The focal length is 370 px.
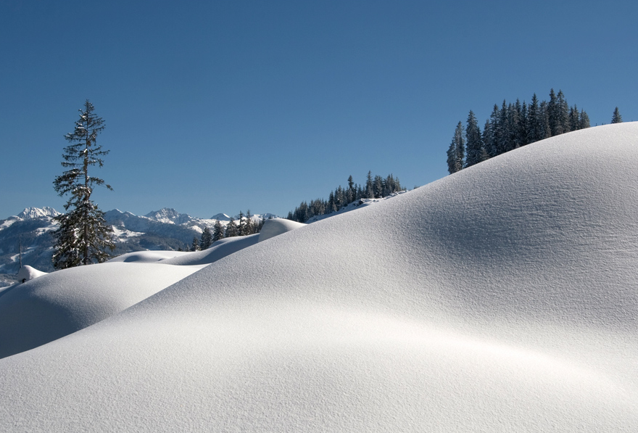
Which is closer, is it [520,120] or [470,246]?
[470,246]

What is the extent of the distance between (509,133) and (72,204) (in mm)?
66664

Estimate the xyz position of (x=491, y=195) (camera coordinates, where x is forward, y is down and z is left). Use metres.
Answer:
(10.98, -0.61, -5.06)

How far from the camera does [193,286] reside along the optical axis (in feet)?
30.5

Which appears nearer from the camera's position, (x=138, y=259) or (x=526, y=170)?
(x=526, y=170)

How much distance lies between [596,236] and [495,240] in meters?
2.00

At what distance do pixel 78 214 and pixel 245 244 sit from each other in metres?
13.8

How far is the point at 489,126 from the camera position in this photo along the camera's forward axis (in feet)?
232

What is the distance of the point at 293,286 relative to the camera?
8.43 m

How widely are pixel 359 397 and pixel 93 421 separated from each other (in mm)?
2800

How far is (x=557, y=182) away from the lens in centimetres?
1030

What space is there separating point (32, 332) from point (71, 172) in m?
19.1

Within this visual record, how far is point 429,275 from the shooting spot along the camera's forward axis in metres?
8.57

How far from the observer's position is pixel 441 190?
12753 mm

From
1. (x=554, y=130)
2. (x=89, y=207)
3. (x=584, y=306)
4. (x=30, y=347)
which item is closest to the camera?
(x=584, y=306)

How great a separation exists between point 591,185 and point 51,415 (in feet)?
38.7

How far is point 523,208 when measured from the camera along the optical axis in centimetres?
980

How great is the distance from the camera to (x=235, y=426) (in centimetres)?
380

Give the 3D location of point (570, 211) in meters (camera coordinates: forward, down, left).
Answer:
(9.07, -0.12, -6.13)

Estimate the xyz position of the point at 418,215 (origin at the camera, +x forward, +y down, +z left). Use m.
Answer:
(11.30, -0.04, -3.02)

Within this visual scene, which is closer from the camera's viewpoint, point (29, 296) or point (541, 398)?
point (541, 398)

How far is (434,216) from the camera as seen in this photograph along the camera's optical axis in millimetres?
10933

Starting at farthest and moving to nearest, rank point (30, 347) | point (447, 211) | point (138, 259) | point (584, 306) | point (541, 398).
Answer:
point (138, 259), point (30, 347), point (447, 211), point (584, 306), point (541, 398)
